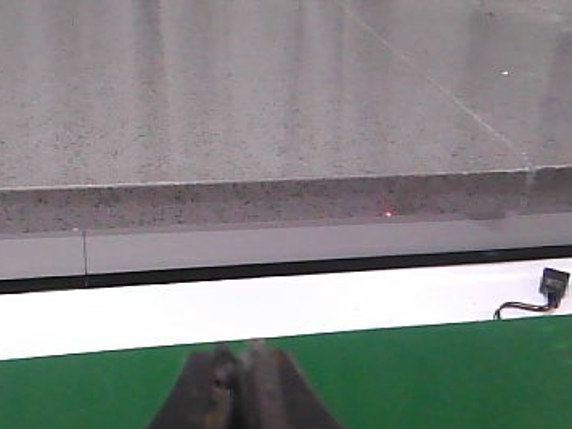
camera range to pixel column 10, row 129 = 682 mm
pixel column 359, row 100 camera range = 808 mm
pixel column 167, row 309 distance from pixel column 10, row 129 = 220 mm
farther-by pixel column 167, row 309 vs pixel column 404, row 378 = 162 mm
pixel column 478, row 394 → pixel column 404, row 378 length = 41 mm
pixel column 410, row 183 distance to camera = 655 mm
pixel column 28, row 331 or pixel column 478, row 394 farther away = Pixel column 28, row 331
